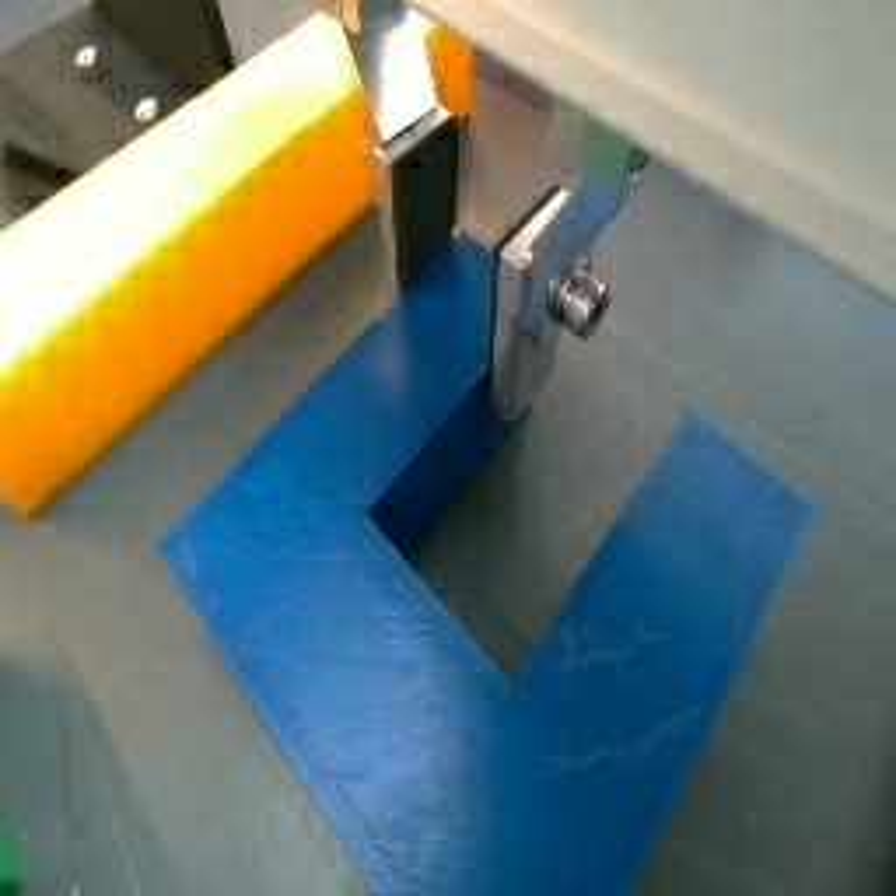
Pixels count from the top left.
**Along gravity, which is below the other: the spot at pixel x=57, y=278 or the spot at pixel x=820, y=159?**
the spot at pixel x=57, y=278

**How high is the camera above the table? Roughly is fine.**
about 5 inches

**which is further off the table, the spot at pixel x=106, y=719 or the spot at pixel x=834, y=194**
the spot at pixel x=834, y=194

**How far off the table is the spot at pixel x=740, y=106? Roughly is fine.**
about 4 inches

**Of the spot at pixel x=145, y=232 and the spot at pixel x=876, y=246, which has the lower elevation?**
the spot at pixel x=145, y=232

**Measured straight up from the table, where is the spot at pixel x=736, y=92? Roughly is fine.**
about 4 inches

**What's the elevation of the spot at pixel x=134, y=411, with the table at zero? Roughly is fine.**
about 0 inches

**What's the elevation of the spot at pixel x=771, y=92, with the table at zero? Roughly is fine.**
about 4 inches

